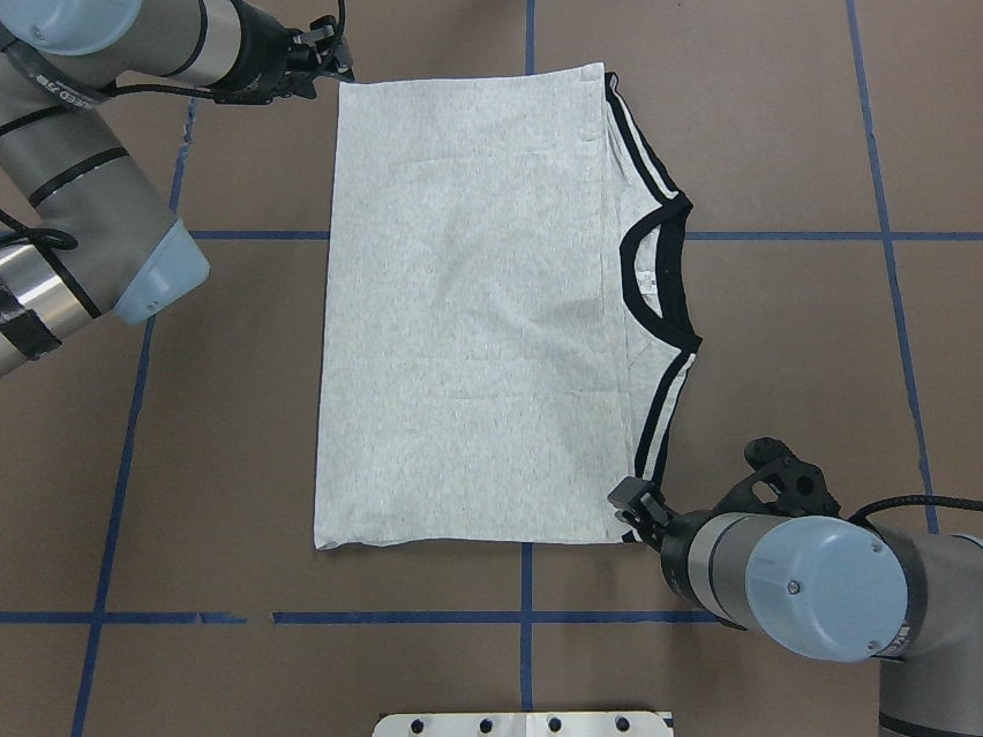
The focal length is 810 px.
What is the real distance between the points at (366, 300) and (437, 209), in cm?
13.1
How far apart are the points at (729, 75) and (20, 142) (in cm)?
74.4
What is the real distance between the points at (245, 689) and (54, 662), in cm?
17.7
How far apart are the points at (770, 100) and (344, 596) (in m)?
0.73
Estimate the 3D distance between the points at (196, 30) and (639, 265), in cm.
48.9
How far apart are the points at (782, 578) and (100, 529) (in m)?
0.66
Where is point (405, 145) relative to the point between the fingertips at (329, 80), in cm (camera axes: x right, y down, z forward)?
5.4, 3.7, 12.3
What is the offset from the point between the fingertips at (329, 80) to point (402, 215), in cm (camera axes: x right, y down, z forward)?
5.5, 12.0, 9.6
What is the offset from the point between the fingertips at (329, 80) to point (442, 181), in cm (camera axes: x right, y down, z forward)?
9.7, 7.9, 11.7
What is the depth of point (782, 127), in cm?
95.3
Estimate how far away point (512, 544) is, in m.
0.78
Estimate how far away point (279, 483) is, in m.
0.80
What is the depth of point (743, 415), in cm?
82.7
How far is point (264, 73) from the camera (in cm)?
65.4
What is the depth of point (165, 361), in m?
0.84
